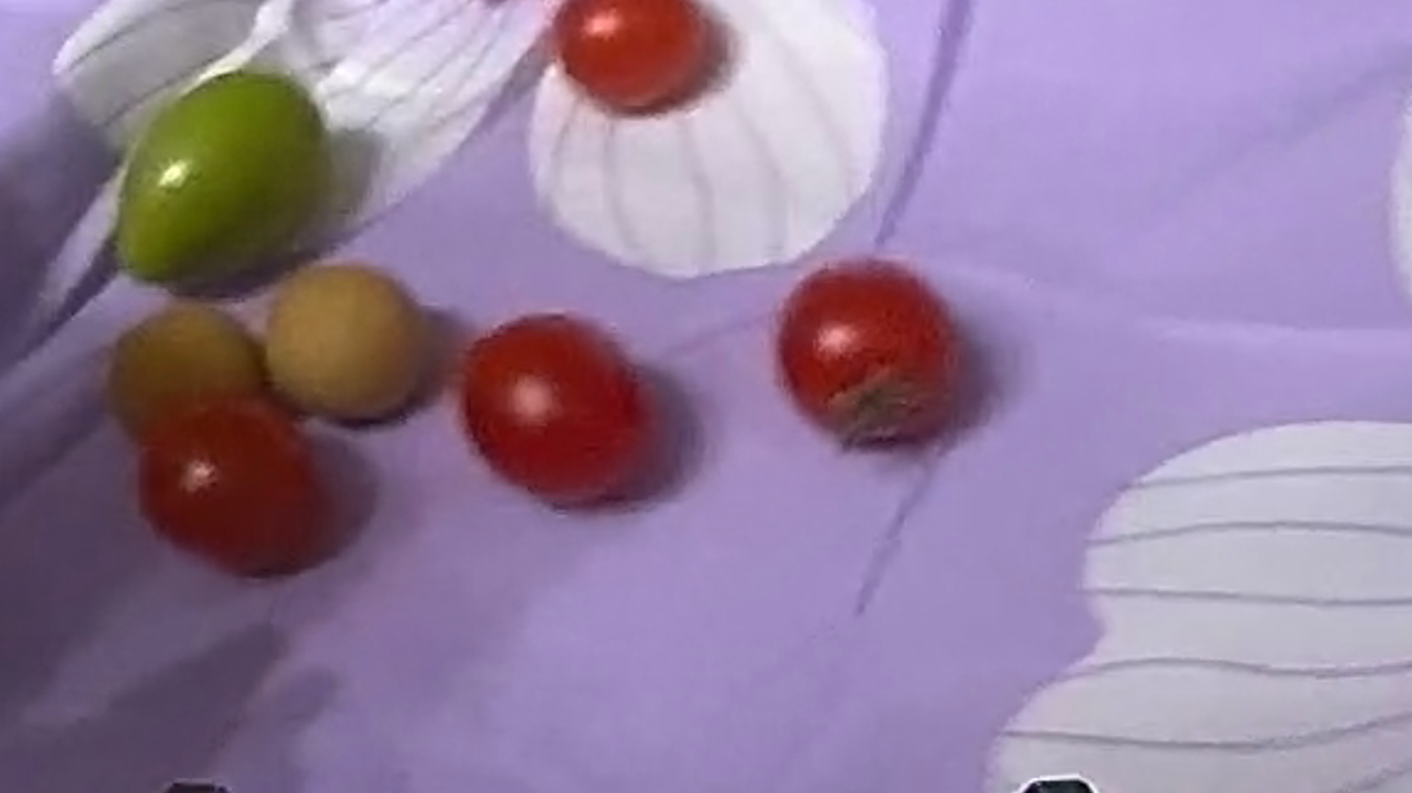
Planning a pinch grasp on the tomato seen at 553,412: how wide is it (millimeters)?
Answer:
31
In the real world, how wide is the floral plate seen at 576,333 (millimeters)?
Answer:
floral plate not visible
